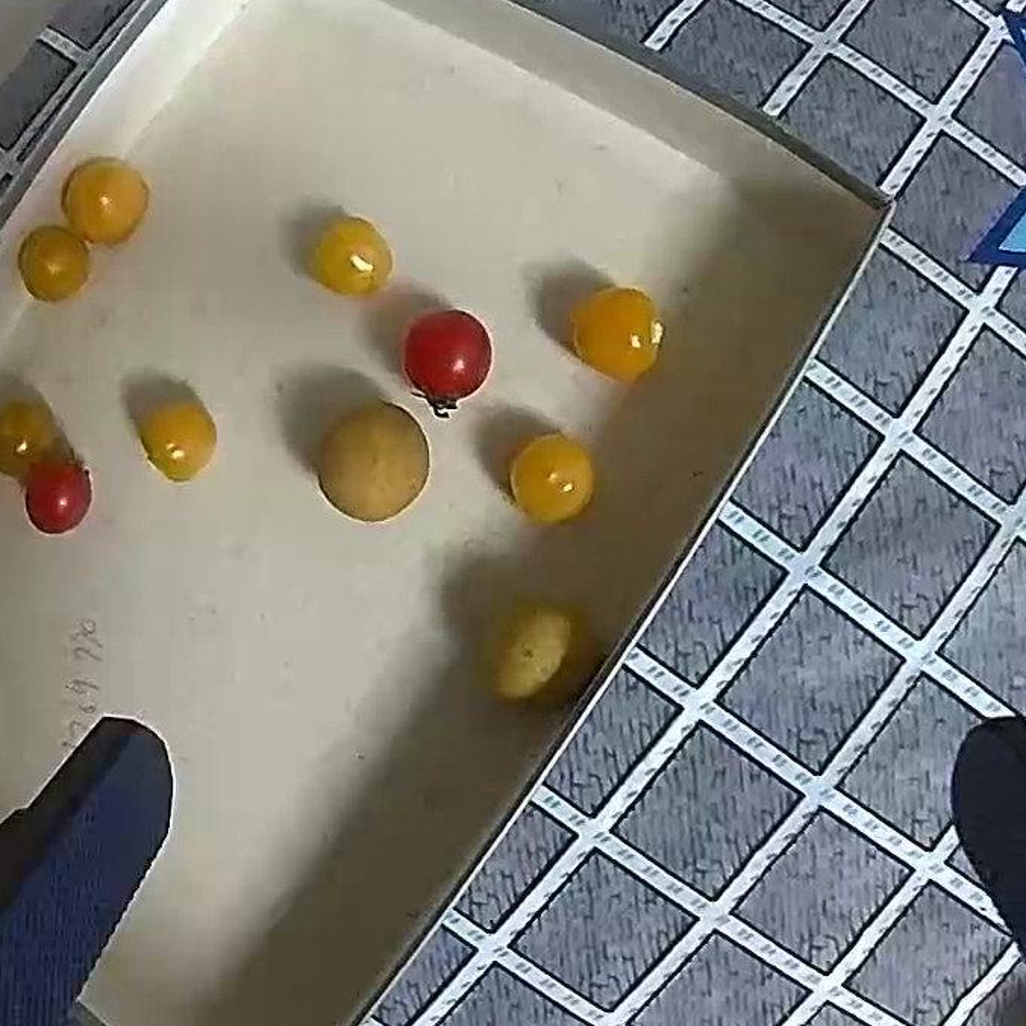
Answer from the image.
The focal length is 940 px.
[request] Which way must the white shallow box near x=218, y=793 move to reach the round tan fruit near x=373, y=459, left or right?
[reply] right
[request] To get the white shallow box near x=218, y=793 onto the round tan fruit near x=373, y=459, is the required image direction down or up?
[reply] up
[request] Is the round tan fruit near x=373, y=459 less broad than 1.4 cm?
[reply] No.
